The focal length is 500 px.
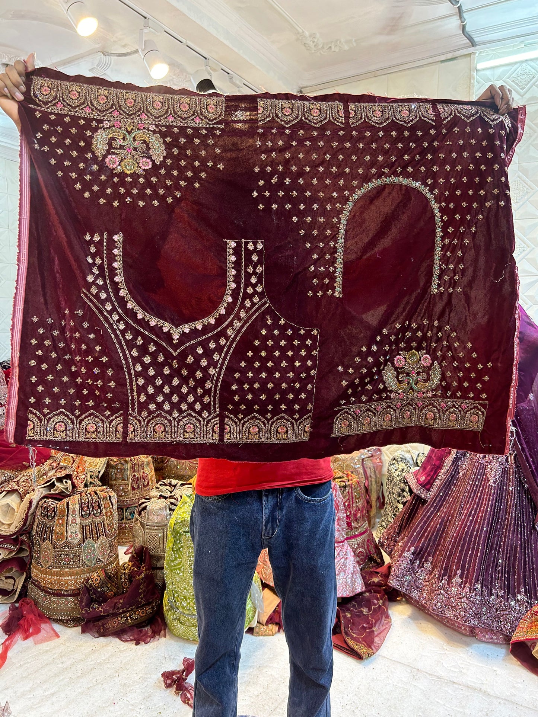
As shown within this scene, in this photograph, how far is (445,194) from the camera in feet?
4.51

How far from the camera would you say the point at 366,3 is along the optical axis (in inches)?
123

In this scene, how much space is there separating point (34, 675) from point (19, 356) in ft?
4.56

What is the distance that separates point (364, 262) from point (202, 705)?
1.24 meters

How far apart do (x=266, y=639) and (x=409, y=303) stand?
1595mm

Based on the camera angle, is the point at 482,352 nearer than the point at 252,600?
Yes

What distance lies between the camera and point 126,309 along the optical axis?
1294 millimetres

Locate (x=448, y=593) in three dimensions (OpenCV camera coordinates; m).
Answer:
(0.79, 1.04, 2.20)

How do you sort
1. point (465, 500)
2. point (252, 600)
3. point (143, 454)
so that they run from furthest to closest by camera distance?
1. point (465, 500)
2. point (252, 600)
3. point (143, 454)

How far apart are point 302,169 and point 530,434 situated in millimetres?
1607

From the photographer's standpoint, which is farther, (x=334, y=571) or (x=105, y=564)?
(x=105, y=564)

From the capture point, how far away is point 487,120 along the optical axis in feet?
4.44

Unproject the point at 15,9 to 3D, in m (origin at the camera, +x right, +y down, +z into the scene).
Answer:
(-1.56, -2.15, 3.07)

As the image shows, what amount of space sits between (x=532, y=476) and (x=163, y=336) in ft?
5.73

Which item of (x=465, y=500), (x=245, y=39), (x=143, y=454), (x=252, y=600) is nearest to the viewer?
(x=143, y=454)

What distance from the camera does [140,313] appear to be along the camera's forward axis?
130cm

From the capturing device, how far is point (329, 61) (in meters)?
3.90

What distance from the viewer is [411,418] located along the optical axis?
4.62 feet

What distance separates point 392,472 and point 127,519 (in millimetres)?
1641

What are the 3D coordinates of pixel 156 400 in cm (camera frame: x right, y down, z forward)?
(-30, 11, 131)

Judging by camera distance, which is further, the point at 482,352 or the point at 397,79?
the point at 397,79

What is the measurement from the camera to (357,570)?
7.81ft

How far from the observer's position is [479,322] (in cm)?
138
